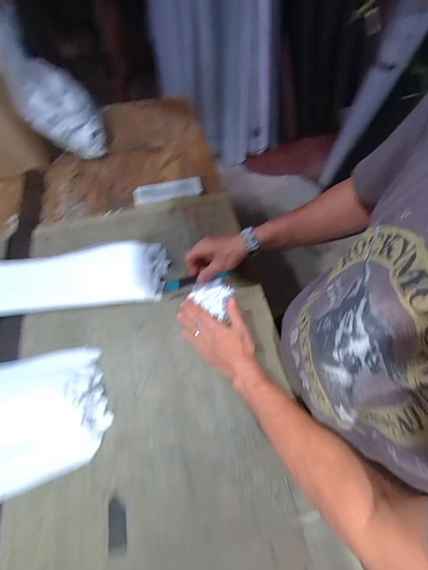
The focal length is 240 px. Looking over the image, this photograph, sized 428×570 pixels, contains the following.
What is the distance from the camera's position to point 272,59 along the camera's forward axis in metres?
1.602

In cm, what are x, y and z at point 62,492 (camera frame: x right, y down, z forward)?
(-24.0, 32.8, 38.8)

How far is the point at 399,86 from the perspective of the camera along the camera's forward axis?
3.322 ft

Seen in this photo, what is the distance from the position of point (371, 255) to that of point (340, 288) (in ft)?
0.185

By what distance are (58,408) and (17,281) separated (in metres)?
0.289

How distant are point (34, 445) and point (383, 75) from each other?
171.4cm

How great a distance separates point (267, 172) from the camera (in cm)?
181.8

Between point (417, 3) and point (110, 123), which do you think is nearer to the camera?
point (110, 123)

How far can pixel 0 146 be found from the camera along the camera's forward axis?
0.709 metres

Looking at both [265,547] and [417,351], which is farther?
[265,547]

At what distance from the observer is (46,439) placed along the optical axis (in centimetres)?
40.4

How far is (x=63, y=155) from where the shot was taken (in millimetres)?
764

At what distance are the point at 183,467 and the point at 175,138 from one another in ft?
2.946

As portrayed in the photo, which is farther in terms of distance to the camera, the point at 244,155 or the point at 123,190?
the point at 244,155

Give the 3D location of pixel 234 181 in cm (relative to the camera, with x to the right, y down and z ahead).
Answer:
(14.5, -73.8, 174.6)

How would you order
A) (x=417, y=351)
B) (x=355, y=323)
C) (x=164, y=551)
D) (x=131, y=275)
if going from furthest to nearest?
1. (x=131, y=275)
2. (x=164, y=551)
3. (x=355, y=323)
4. (x=417, y=351)

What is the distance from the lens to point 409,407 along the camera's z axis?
8.19 inches

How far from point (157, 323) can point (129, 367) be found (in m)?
0.100

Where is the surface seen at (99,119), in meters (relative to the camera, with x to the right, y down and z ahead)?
(-0.346, -0.498, 0.735)

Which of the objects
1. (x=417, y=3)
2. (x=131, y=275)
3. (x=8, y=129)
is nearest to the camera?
(x=131, y=275)

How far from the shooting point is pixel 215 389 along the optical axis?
45.6 cm

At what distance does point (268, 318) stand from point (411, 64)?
1.253m

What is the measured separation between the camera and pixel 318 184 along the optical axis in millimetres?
1569
